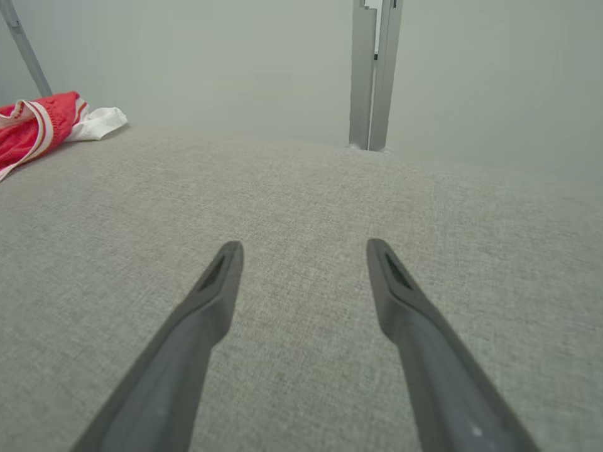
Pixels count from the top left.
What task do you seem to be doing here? Possibly handling or folding cloth
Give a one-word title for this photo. Workspace
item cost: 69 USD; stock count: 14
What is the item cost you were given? 69 USD
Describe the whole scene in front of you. A grey, carpet-like surface stretches out ahead, with two dark gripper fingers reaching in from the bottom of the view. A crumpled red and white cloth lies at the far left edge. Behind the surface is a plain pale backdrop with metal posts.
Check the photo: how much farther is the grey upright post at column 366, row 75 than point column 22, row 344 in cm? 39.2
